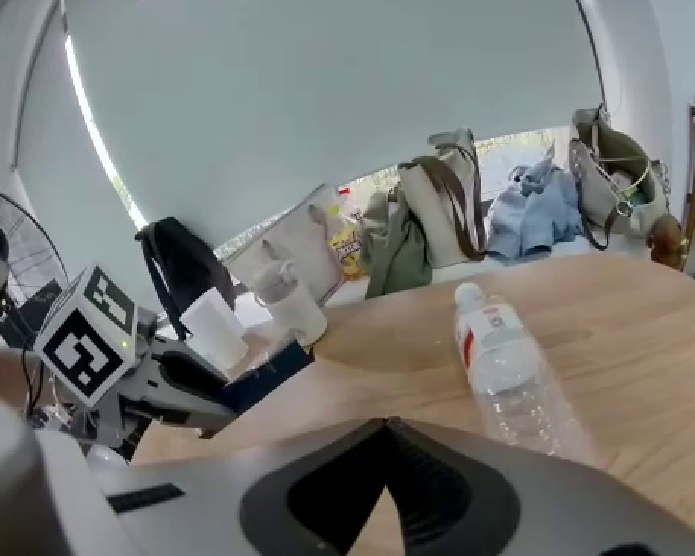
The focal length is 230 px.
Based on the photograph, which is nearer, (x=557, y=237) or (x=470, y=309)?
(x=470, y=309)

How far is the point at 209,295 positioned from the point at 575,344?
0.546 metres

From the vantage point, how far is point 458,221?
0.415 metres

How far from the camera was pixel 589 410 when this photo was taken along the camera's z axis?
10.0 cm

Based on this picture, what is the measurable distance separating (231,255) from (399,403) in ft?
1.485

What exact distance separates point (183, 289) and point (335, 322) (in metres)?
0.700

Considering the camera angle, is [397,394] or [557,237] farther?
[557,237]

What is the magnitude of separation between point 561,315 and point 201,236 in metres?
1.091

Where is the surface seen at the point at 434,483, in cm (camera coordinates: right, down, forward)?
(2.8, 7.1, 5.7)

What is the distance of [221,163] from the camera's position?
69.8 centimetres

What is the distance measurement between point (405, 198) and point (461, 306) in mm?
307

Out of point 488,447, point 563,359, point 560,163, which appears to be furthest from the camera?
point 560,163

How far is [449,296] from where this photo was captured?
0.306m

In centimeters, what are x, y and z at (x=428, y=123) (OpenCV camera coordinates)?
(18.7, -39.6, 51.1)

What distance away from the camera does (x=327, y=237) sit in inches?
23.92

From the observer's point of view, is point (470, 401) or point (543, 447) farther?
point (470, 401)

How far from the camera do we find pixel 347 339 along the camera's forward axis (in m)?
0.330

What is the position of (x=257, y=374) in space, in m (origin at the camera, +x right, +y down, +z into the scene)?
(-0.096, 0.098, 0.224)

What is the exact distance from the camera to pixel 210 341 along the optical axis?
397mm

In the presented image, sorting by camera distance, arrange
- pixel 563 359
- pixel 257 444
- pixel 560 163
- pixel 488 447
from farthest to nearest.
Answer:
pixel 560 163
pixel 257 444
pixel 563 359
pixel 488 447

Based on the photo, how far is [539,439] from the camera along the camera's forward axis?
0.267 feet

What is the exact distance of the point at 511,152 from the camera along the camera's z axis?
1.560 ft

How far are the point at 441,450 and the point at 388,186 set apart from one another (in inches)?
25.64
